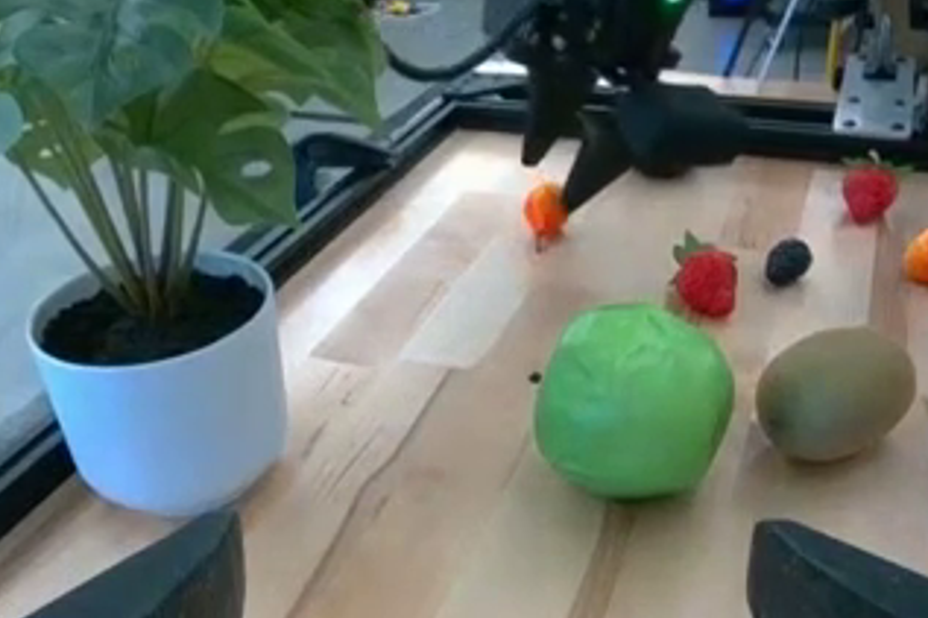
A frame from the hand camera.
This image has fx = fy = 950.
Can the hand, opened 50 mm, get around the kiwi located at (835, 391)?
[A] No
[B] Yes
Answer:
A
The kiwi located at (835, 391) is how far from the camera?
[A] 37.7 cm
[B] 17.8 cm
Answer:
A
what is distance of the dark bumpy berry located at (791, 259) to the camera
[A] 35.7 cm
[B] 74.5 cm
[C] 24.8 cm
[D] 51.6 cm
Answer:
D
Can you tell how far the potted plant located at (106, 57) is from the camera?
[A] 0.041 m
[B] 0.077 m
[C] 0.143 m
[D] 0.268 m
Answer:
D
